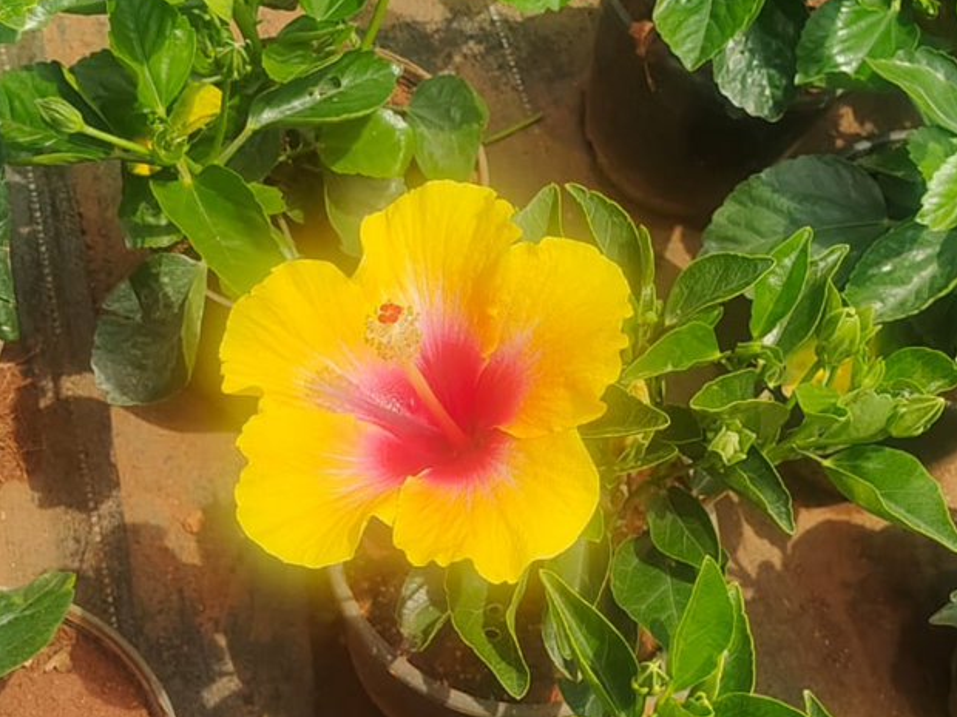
Prompt: width of the potted hibiscus plant at pixel (x=547, y=426) in cm? No need to be exact. Digits only.
Response: 26

Prompt: In this picture, how far from the camera is the hibiscus petal at pixel (x=499, y=506) in cm? No need to be exact. Digits only.
Response: 75

Prompt: what is distance between the hibiscus petal at pixel (x=499, y=506) and the potted hibiscus plant at pixel (x=547, y=426)
(Unit: cm) No need to be exact. Digits only.
Response: 3

